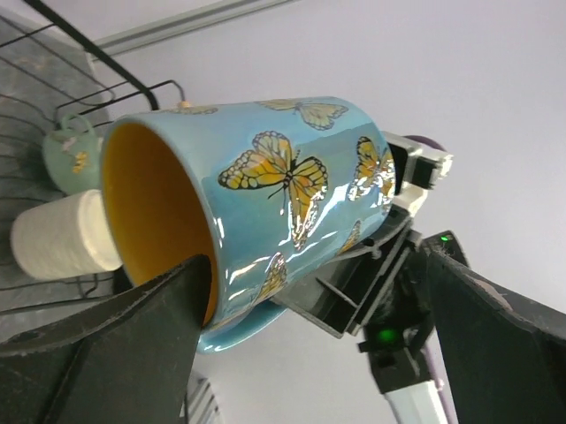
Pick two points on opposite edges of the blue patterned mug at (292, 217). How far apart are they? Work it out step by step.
True size ≈ 12.6 cm
Edge pixels: (114, 240), (389, 205)
Size in pixels = √((389 − 114)² + (240 − 205)²) = 277 px
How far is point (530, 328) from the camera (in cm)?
7.6
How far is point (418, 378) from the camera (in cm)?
37.3
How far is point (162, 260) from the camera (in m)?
0.171
